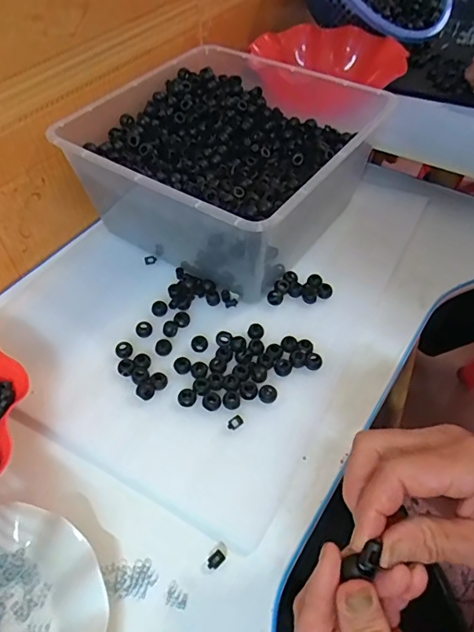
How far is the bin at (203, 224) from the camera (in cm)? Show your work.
Opposite edges: (59, 121), (311, 247)
True size ≈ 35.6 cm
Size in pixels = √((311 - 59)² + (247 - 121)²) = 282 px
Focal length ≈ 460 px
Depth = focal length · true size / size in pixels = 460 · 35.6 / 282 = 58.1 cm
